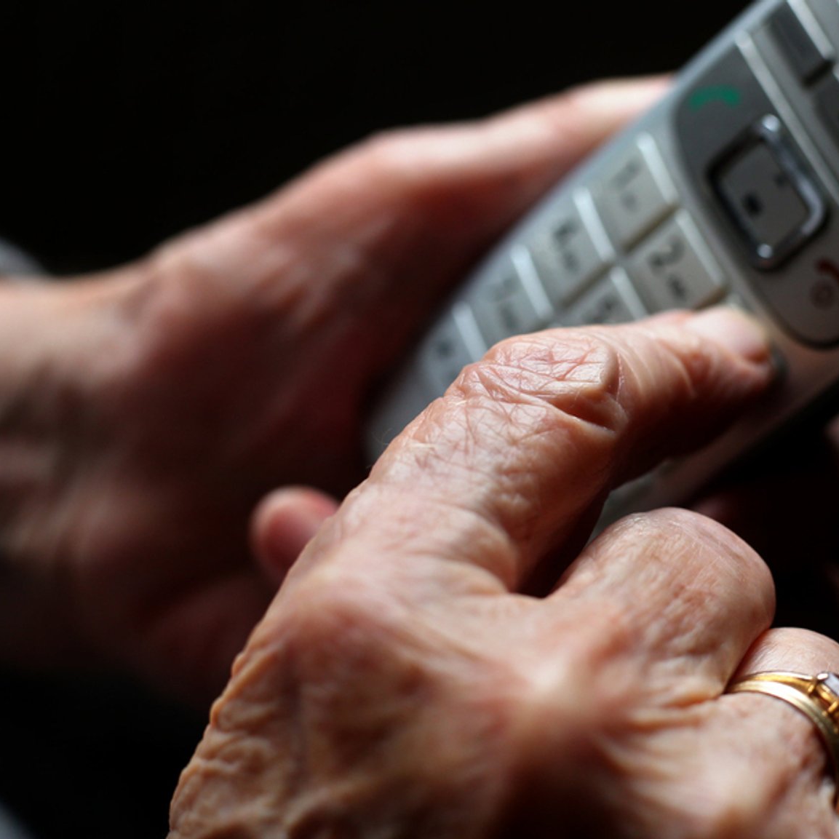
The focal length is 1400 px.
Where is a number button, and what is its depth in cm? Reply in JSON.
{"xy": [634, 194], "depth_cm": 18.3}
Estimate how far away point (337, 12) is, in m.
0.27
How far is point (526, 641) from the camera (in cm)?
12.0
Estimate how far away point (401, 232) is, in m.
0.21
